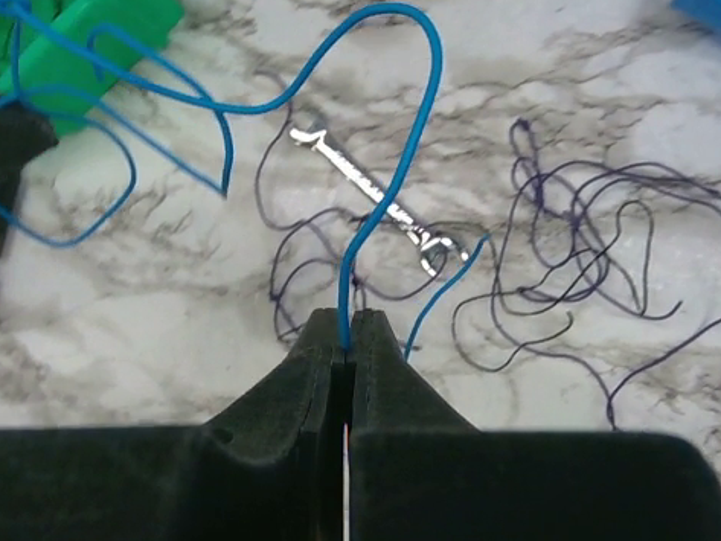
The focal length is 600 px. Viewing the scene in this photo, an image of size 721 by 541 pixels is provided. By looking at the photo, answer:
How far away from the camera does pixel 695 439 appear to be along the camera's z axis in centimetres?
33.7

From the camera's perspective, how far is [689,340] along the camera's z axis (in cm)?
33.8

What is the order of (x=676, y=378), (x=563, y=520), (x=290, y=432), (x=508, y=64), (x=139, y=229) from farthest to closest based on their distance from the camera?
(x=139, y=229) → (x=508, y=64) → (x=676, y=378) → (x=290, y=432) → (x=563, y=520)

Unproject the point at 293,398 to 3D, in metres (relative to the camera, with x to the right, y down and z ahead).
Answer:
(-0.010, 0.019, 0.090)

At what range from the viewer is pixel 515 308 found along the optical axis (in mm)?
363

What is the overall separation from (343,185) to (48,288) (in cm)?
23.7

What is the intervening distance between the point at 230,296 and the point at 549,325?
8.20 inches

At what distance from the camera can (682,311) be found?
13.35 inches

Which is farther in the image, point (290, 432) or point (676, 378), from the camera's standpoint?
point (676, 378)

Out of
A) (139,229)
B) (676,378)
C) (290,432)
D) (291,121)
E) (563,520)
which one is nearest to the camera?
(563,520)

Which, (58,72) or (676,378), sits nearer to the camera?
(676,378)

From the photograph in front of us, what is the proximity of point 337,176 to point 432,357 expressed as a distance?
132 millimetres

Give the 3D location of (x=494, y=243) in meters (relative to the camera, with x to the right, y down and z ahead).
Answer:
(0.083, -0.017, 0.366)

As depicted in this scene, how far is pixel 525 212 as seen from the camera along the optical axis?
1.187 feet

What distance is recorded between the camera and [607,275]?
1.147 feet

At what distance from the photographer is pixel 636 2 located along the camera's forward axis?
347mm

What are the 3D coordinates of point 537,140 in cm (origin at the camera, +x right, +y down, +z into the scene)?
(10.8, -7.9, 36.0)

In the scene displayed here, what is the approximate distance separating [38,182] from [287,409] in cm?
44.0

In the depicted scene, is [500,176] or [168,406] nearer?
[500,176]

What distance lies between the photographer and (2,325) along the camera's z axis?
0.456m

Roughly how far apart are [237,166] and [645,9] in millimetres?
277

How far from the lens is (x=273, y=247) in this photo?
403 millimetres

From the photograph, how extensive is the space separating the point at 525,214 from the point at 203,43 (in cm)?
25.3
